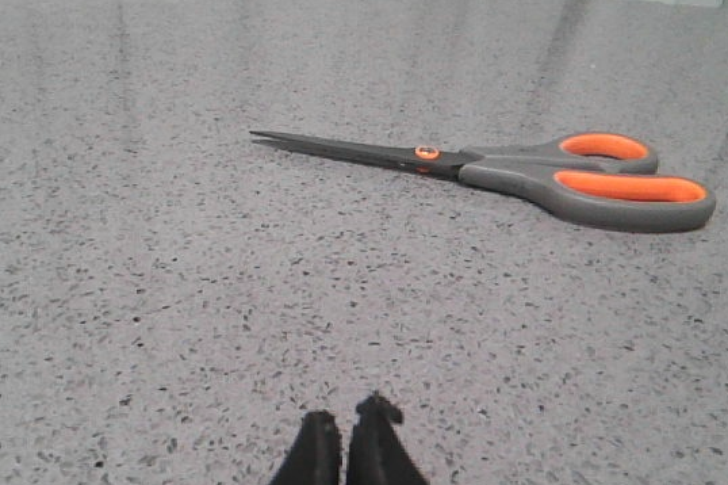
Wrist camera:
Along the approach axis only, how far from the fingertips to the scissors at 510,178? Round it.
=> 0.18 metres
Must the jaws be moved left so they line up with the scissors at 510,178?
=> no
